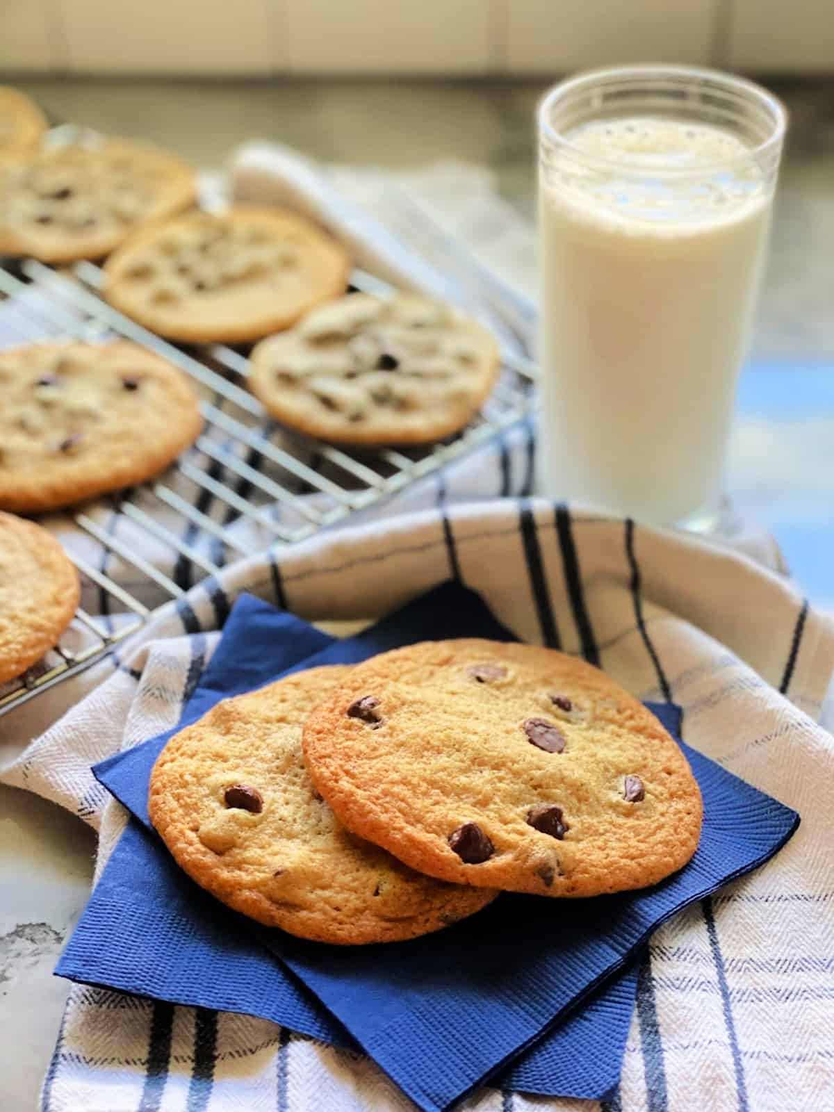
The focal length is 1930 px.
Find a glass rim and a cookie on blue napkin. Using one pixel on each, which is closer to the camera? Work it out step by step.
Glass rim: at (654, 76), depth ≈ 52.7 cm
Cookie on blue napkin: at (285, 828), depth ≈ 41.5 cm
Depths: 41.5 < 52.7
Closer to the camera: cookie on blue napkin
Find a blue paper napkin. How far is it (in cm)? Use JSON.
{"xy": [214, 923], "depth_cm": 40.8}
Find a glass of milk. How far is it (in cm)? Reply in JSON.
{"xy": [648, 283], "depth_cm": 49.3}
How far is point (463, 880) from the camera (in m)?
0.399
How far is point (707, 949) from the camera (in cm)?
41.5
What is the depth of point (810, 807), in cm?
43.9
